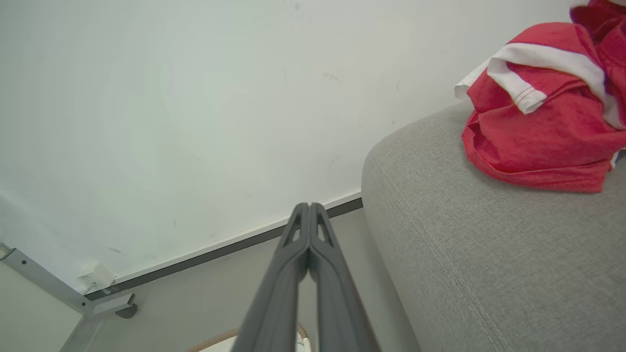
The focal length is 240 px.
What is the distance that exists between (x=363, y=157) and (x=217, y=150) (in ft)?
1.401

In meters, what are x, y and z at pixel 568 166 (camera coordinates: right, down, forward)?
(0.215, -0.024, 0.189)

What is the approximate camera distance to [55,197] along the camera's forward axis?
71.3 centimetres

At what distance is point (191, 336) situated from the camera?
66.9 centimetres

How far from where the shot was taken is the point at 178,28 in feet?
1.704

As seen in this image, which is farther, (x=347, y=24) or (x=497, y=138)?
(x=347, y=24)

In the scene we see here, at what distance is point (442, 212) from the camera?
262mm

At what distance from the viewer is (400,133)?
1.402 feet

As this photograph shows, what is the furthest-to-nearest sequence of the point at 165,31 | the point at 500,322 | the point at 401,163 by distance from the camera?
the point at 165,31
the point at 401,163
the point at 500,322

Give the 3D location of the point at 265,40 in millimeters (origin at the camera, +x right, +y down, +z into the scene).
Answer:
(-106, -358, 545)

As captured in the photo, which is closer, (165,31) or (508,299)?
(508,299)

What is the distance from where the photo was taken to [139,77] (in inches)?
22.22

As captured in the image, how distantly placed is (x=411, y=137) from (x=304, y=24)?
1.215ft

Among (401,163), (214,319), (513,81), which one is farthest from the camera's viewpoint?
(214,319)

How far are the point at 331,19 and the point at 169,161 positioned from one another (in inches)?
22.32

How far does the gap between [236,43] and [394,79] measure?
398 mm

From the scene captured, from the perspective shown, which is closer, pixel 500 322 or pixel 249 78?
pixel 500 322

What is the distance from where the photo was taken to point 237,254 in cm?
87.5

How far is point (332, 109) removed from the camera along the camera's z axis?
25.30 inches

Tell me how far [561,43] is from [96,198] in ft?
3.447

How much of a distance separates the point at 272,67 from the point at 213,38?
0.144m

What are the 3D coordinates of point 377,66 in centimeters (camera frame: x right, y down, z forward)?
(16.6, -32.3, 59.4)

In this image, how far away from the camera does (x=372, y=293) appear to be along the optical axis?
0.577 m
